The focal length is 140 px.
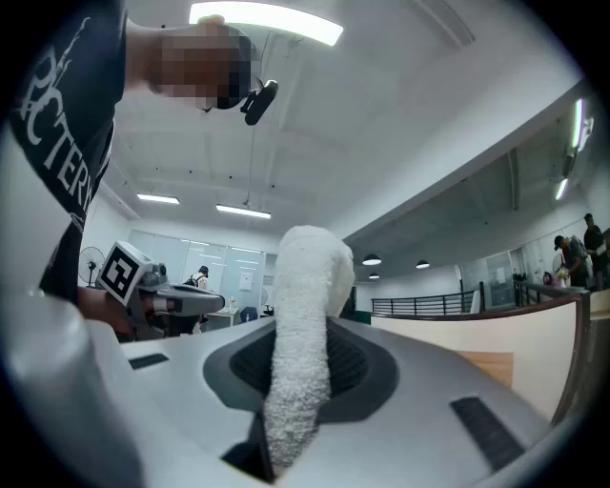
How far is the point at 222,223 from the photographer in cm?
384.8

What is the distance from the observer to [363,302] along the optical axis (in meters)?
7.814

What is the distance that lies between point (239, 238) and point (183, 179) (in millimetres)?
2301

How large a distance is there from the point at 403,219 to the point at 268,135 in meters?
4.347

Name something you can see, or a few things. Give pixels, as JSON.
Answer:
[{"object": "cloth", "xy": [307, 276]}]

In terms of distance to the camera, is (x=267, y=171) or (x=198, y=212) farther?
(x=198, y=212)

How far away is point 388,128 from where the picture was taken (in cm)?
153.8

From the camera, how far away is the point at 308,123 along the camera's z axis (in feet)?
6.700

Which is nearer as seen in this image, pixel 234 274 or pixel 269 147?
pixel 269 147

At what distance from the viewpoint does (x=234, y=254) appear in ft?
12.290

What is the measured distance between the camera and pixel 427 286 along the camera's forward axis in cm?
486.5

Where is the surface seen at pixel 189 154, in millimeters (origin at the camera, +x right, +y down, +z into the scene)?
(-2612, -2002, 2386)

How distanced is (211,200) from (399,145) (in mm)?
4658

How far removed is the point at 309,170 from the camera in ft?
9.679

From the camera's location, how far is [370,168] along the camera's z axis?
1.924 metres

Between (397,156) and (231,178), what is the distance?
11.400ft

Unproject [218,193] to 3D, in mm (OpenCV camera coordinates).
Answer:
(-2409, -1416, 3507)

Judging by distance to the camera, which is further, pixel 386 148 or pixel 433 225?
pixel 433 225
